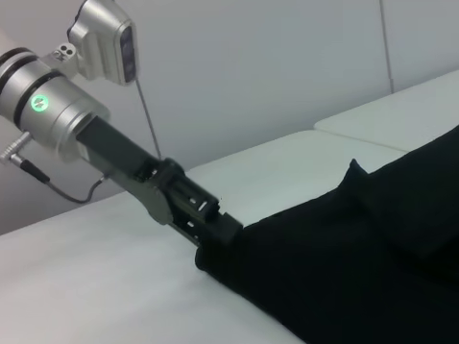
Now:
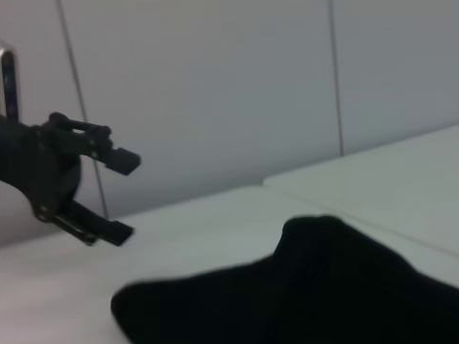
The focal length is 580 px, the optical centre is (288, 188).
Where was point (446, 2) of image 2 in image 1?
out of view
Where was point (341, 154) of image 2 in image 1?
[391, 91]
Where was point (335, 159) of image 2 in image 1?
[386, 97]
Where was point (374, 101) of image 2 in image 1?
[423, 33]
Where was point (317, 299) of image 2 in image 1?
[385, 229]
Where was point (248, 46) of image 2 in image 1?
out of view
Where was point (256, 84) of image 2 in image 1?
[301, 27]
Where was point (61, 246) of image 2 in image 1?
[131, 202]
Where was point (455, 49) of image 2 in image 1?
out of view
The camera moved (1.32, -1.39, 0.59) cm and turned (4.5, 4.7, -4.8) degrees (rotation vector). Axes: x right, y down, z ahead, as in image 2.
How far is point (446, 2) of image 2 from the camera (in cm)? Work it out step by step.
Same point in image 1: out of view, so can't triangulate
Estimated depth ~ 102.9 cm
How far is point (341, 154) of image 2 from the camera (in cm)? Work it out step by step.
Same point in image 1: (391, 91)
Lens distortion: small
Without the rotation = (391, 91) rotated by (-4.5, -4.7, 4.8) degrees = (347, 145)
Disparity in y = 145 - 154 = -9 px, too small to triangulate
Estimated depth ~ 99.5 cm
